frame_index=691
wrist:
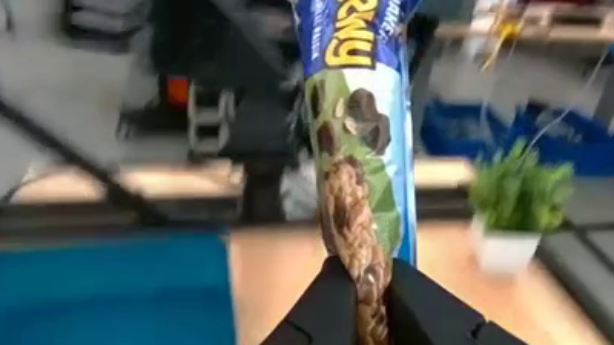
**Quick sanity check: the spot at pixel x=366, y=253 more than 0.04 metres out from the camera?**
yes

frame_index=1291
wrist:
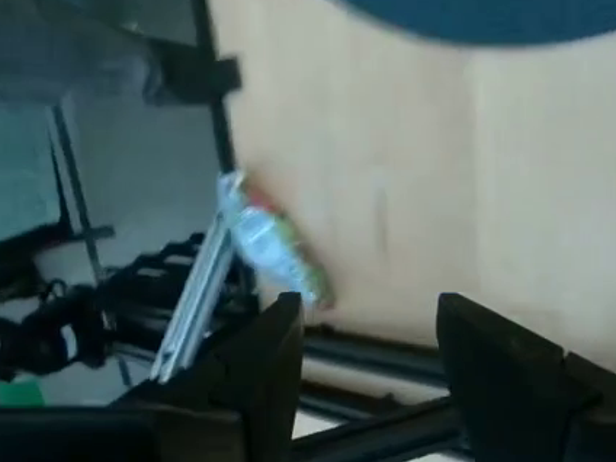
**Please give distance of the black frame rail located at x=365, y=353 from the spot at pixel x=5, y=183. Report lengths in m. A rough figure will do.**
about 1.95 metres

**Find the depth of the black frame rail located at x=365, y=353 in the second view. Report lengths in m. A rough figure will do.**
about 0.35 metres

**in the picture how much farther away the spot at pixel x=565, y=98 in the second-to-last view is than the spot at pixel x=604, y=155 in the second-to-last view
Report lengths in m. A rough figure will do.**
about 0.80 metres

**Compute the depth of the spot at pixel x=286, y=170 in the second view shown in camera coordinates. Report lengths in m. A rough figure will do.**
about 0.35 metres

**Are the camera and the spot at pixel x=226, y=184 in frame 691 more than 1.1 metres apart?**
no

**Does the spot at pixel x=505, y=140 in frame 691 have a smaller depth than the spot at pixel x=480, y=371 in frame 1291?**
no

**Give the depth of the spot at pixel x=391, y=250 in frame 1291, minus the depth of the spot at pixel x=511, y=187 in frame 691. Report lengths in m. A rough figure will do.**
-0.24 metres

